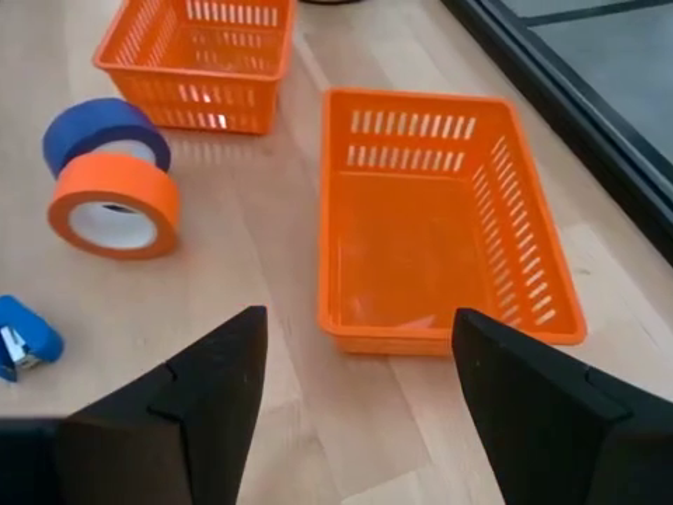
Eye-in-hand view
In this image, the depth of pixel (x=44, y=472) is roughly 3.5 cm.
The estimated distance from the empty orange basket at (x=438, y=226) to pixel (x=656, y=357) is 13.8 cm.
From where the picture was taken, the empty orange basket at (x=438, y=226) is about 28.6 cm away.
Comparing pixel (x=218, y=352) with pixel (x=262, y=138), the nearer to the camera is pixel (x=218, y=352).
The z-distance from the camera to pixel (x=661, y=21) is 208.5 cm.
